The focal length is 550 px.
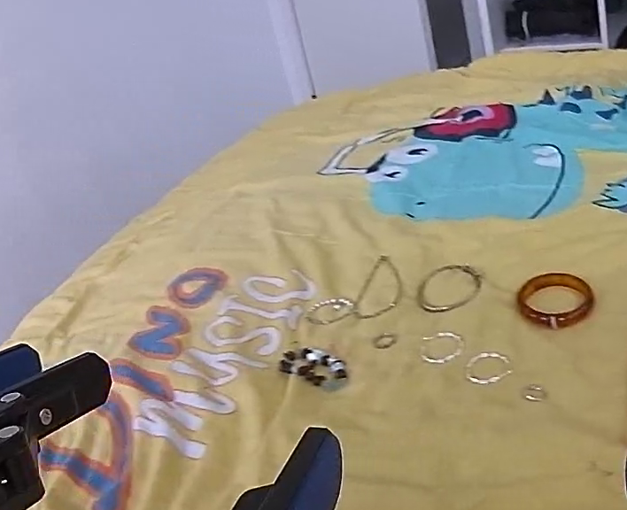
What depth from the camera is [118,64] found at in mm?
1861

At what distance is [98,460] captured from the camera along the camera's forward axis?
0.490 metres

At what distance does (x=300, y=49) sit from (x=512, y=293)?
2.351 meters

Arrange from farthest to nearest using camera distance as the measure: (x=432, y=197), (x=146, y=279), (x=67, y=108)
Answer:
1. (x=67, y=108)
2. (x=146, y=279)
3. (x=432, y=197)

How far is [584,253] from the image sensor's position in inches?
20.64

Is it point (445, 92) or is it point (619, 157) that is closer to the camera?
point (619, 157)

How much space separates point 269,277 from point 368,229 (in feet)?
0.476

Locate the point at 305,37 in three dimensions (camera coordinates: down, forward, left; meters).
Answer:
(-1.044, 2.526, 0.088)

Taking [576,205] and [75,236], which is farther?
[75,236]

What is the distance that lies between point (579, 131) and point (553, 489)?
660 millimetres

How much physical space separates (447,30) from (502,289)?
70.35 inches

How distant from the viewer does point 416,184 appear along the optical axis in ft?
2.617

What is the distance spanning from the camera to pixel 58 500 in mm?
450

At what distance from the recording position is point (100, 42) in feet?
5.857

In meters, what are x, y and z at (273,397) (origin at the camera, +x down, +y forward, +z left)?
(0.129, 0.494, 0.041)

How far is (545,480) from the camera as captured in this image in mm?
324

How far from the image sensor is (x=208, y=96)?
2258 millimetres

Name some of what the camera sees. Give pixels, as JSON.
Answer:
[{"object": "amber bangle", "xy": [554, 299]}, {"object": "beaded bracelet", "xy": [315, 367]}]
